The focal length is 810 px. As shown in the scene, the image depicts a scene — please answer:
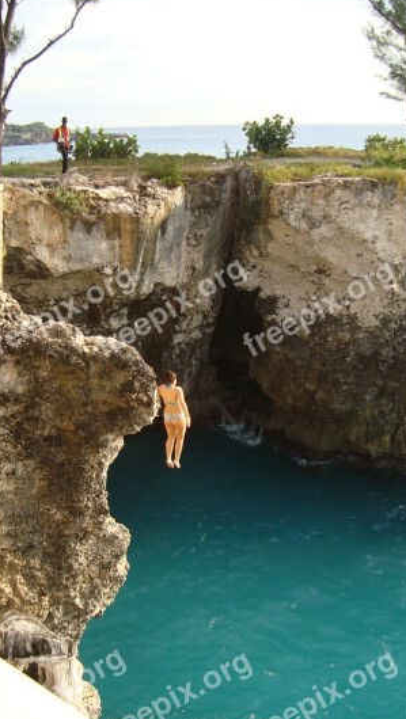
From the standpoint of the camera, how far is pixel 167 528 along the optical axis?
57.9ft

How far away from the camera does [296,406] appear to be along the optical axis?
2138cm

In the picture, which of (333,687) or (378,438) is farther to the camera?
(378,438)

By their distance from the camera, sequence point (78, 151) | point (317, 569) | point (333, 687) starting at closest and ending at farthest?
point (333, 687) → point (317, 569) → point (78, 151)

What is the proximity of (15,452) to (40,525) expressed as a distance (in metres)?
1.02

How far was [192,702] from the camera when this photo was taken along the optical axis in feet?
41.8

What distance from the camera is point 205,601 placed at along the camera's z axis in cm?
1519

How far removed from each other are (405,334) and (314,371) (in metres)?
2.40

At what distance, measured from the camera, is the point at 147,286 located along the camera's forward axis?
19.3m

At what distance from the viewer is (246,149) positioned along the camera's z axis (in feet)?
85.0

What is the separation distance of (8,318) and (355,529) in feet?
33.8

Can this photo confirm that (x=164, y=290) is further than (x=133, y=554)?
Yes

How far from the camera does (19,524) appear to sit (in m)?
10.3

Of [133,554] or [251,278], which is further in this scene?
[251,278]

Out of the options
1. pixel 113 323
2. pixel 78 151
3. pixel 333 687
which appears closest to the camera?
pixel 333 687

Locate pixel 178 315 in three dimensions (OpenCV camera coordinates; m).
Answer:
(-0.63, -1.13, 20.89)

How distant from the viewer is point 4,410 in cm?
1005

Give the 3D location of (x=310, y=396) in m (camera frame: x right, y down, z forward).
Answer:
(2.77, 0.96, 21.03)

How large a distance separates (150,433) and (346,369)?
5.83 m

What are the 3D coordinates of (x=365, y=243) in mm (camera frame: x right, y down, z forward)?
(3844, -2739, 19176)

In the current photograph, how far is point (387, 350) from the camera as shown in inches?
788

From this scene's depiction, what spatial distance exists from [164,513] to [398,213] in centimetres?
881

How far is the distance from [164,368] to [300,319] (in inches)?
150
